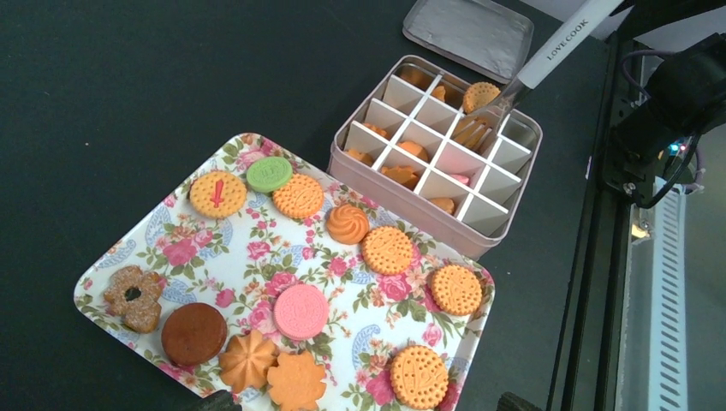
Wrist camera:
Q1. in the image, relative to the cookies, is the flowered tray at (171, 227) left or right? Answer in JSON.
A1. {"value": "left"}

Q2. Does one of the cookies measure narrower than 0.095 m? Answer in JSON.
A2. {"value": true}

